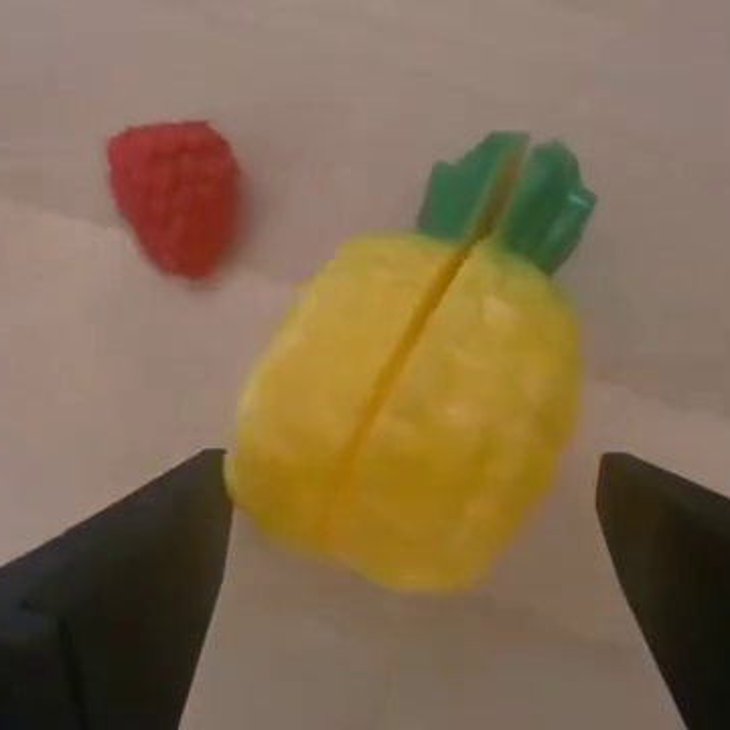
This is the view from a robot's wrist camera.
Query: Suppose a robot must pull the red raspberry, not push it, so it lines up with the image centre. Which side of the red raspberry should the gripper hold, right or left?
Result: right
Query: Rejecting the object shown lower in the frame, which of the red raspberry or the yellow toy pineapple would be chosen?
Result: the red raspberry
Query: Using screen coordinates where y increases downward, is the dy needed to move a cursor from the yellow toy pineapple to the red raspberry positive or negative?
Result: negative
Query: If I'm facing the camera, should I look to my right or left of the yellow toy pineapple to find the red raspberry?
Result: right
